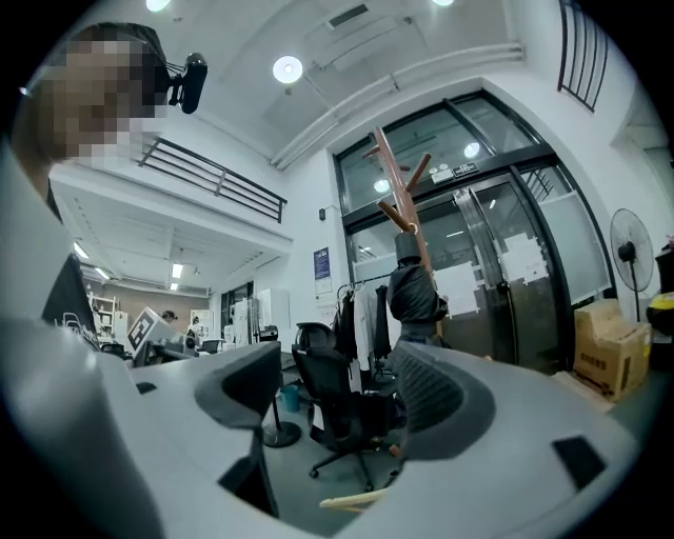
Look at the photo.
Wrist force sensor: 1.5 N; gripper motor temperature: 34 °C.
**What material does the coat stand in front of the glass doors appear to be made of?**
Brown wood

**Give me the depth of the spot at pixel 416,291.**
0.20 m.

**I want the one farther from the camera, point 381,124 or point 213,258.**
Point 213,258.

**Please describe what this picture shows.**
The picture is a wide-angle view past a gripper's jaws into a high-ceilinged indoor workspace with office chairs, hanging clothes, glass doors and a standing fan, with a person whose face is blurred at the upper left.

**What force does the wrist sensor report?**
The wrist force sensor reports 1.5 N.

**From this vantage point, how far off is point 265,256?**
3.15 m.

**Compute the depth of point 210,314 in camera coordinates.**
4.90 m.

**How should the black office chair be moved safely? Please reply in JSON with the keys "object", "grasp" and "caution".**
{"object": "black office chair", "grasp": "hold the backrest firmly and push slowly", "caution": "keep the casters clear of items on the floor"}

